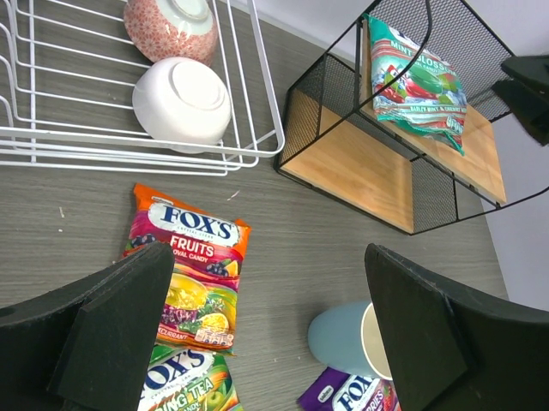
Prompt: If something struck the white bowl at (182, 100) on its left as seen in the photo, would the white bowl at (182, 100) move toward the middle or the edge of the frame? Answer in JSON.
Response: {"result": "the middle"}

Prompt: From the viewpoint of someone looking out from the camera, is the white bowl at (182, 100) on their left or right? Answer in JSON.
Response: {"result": "left"}

